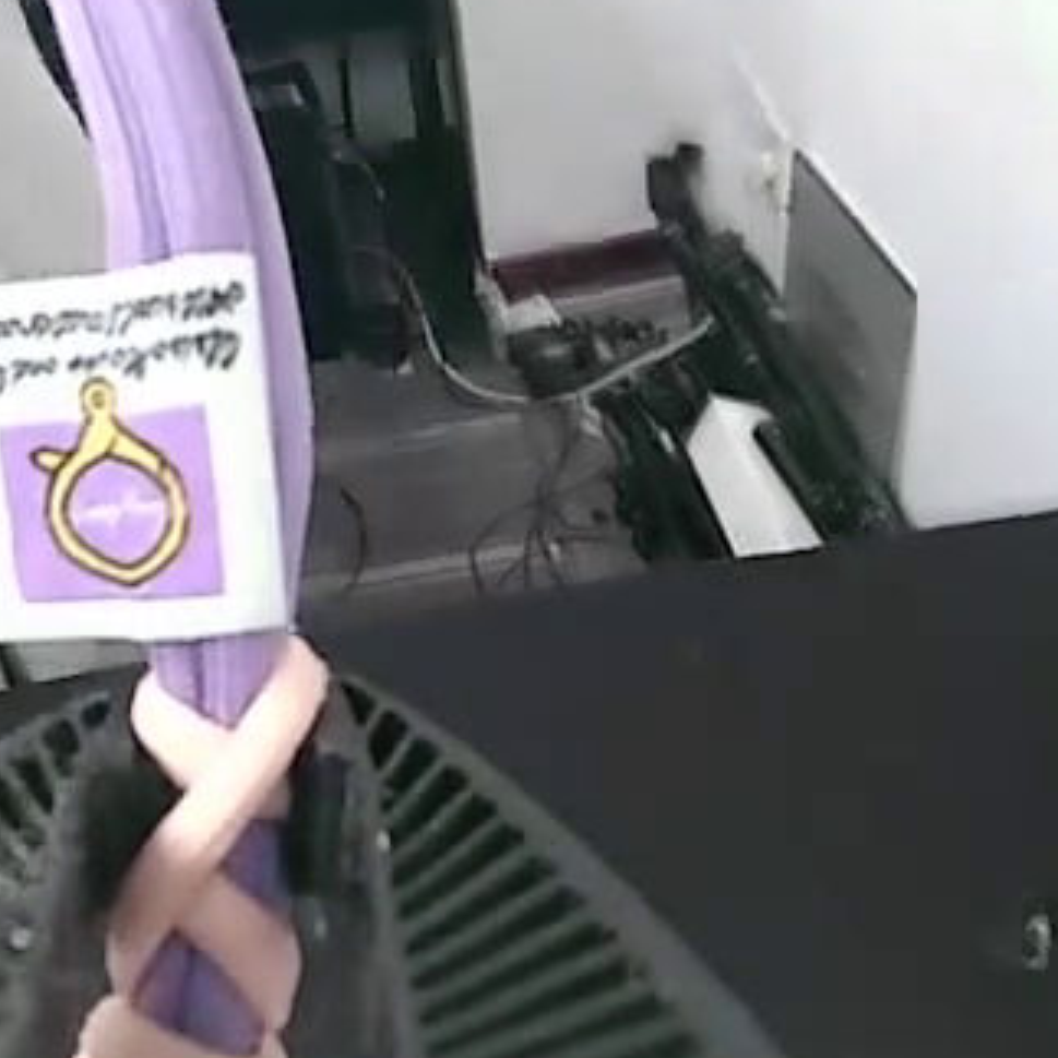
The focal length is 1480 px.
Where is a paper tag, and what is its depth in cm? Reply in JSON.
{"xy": [90, 411], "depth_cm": 12.4}
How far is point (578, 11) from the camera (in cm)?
167.8
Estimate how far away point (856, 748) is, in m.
0.48
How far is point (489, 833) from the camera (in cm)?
11.0
